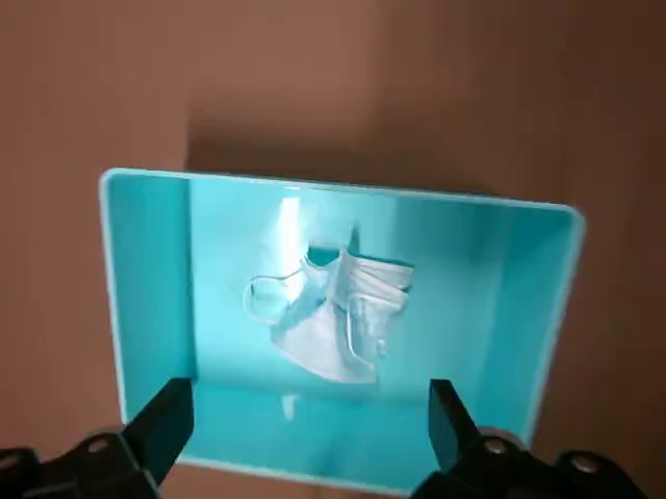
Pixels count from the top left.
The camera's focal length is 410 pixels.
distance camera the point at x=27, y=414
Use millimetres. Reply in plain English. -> Close to 472mm.
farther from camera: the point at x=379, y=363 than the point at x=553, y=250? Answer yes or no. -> Yes
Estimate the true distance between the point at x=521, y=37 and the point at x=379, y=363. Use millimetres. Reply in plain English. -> approx 312mm
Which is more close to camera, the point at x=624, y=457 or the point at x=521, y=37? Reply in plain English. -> Going with the point at x=521, y=37.
